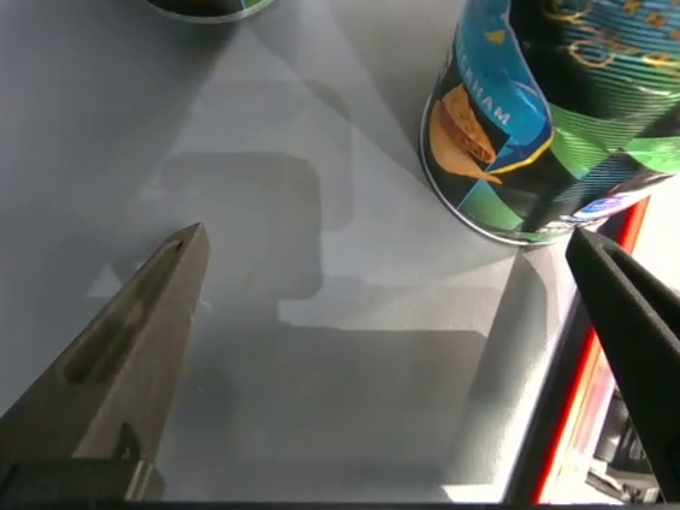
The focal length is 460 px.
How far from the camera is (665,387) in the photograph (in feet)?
0.27

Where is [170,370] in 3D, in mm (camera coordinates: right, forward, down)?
(-37, 101, 25)

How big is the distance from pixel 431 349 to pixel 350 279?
30 millimetres

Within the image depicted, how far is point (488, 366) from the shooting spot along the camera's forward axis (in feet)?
0.42

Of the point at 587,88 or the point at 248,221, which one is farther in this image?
the point at 248,221

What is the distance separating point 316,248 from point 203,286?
3.4cm

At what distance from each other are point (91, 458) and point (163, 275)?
4.2cm

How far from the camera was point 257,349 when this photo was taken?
12.7 cm

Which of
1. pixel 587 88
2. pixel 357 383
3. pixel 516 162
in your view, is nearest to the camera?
pixel 587 88

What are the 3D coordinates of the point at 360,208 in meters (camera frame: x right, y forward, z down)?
(0.006, 0.134, -0.013)

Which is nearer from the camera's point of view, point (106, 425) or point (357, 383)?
point (106, 425)

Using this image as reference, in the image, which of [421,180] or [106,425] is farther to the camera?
[421,180]

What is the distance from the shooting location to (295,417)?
123mm

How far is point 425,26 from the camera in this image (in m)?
0.14

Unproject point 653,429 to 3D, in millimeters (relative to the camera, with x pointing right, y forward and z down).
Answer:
(61, 87, 34)

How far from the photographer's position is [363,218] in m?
0.13

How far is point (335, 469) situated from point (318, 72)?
4.52 inches

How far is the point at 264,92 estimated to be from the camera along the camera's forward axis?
143mm

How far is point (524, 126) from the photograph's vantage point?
3.52 inches

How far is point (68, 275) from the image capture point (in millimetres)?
135

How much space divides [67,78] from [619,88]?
0.15 metres

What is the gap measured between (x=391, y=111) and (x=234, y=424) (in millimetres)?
100

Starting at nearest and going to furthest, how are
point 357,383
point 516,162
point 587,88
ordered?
point 587,88 → point 516,162 → point 357,383
